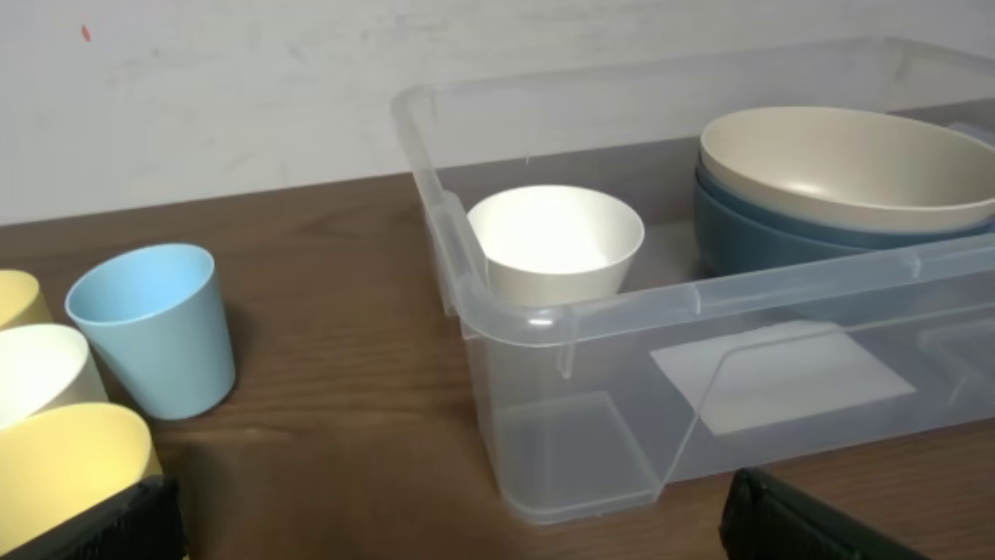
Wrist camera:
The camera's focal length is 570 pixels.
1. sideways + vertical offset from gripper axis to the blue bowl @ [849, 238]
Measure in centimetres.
right 21.9 cm, down 3.0 cm
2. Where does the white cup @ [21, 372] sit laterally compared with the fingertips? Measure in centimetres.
left 21.1 cm
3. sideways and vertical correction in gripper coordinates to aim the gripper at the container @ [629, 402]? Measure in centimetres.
right 7.4 cm, down 5.9 cm
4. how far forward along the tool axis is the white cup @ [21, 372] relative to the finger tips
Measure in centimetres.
about 16.7 cm
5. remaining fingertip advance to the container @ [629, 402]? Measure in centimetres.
about 10.8 cm
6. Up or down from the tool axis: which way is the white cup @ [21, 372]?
down
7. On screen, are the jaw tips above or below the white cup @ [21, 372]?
below
